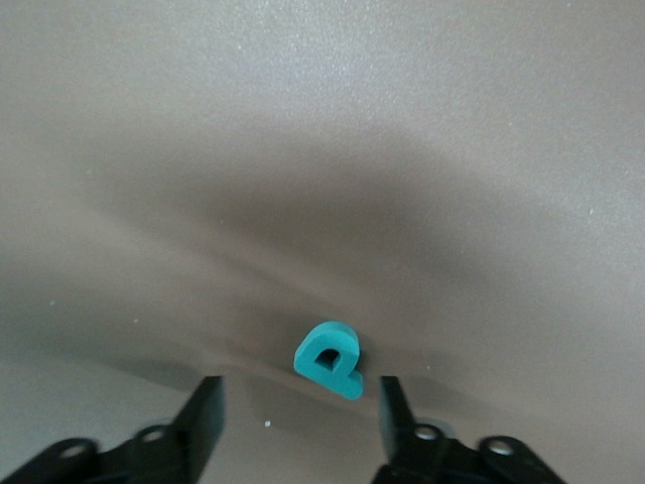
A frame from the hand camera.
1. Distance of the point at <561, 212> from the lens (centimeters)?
Approx. 14.4 cm.
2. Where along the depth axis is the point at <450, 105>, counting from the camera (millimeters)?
Approx. 132 mm.
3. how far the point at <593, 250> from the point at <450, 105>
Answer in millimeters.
Approx. 80 mm.
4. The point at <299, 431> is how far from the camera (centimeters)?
Approx. 17.4 cm.
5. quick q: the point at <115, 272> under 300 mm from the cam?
Yep.
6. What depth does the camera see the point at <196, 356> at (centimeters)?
Approx. 16.1 cm.
